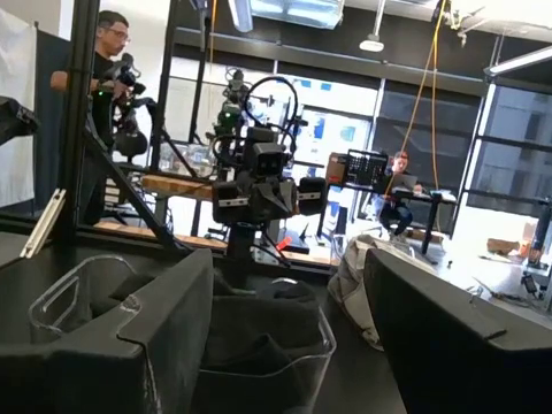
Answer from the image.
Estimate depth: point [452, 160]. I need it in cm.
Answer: 485.1
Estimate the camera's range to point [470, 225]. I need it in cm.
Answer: 500.1
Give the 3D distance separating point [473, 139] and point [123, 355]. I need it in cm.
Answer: 541.7
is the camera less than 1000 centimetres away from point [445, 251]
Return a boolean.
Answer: True
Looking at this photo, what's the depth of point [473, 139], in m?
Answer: 4.771
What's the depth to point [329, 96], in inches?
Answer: 186.6
